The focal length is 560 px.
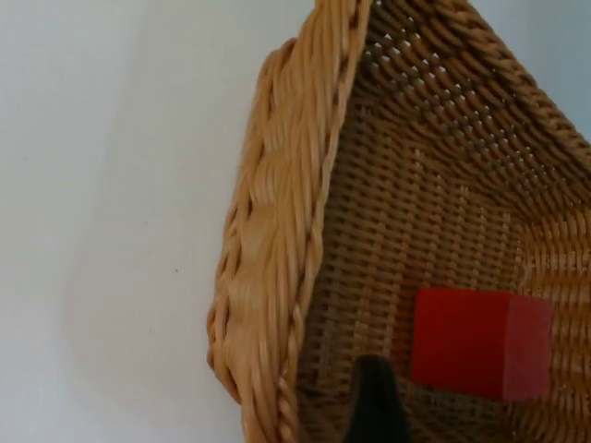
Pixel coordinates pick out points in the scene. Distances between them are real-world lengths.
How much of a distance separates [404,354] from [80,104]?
172mm

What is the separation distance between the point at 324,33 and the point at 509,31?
0.832ft

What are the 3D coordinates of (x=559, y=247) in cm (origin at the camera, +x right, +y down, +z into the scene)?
(14.6, 0.9, 32.2)

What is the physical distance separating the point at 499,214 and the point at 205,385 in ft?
0.63

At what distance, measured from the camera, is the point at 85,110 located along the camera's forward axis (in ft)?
0.62

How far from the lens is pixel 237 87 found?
0.23m

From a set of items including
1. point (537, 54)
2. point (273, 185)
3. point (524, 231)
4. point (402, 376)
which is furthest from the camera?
point (537, 54)

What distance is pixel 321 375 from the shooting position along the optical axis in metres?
0.23

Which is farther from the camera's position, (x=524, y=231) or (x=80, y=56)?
(x=524, y=231)

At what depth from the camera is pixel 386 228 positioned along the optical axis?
10.26 inches

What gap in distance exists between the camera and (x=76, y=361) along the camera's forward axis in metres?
0.19

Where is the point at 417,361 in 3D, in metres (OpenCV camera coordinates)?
(0.054, 0.059, 0.258)

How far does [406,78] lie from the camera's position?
24.3cm

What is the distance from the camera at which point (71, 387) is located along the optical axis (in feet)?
0.61

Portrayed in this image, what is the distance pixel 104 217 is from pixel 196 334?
56 millimetres

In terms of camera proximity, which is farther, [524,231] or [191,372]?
[524,231]

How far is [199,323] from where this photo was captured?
0.22m
